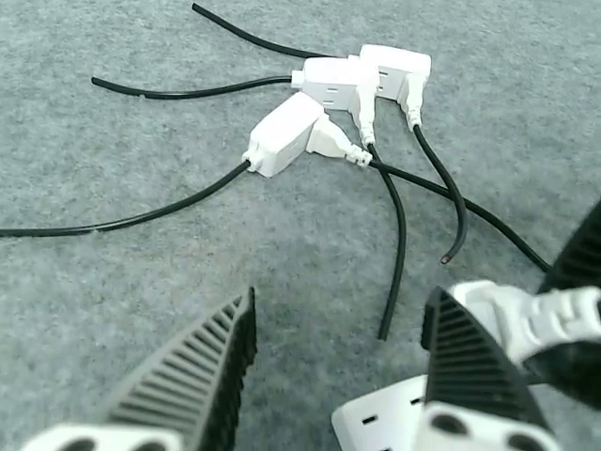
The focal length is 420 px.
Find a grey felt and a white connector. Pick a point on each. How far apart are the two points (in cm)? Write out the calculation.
Grey felt: pixel (90, 154), depth ≈ 23.9 cm
White connector: pixel (343, 84), depth ≈ 27.1 cm
Difference across the image ≈ 15.4 cm
Depth difference = 27.1 − 23.9 = 3.2 cm
Distance = √(difference across the image² + depth difference²) = √(15.4² + 3.2²) = 15.7 cm
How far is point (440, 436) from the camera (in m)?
0.068
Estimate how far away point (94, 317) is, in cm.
18.7
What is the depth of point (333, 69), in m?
0.272
